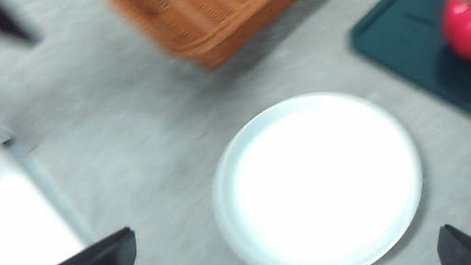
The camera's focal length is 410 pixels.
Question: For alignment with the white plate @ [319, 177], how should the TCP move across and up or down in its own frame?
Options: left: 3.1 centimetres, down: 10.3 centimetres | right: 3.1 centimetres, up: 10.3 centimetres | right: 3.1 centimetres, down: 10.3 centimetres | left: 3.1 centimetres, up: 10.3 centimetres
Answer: right: 3.1 centimetres, down: 10.3 centimetres

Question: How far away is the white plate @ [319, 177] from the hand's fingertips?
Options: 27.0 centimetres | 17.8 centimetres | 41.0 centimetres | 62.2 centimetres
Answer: 27.0 centimetres

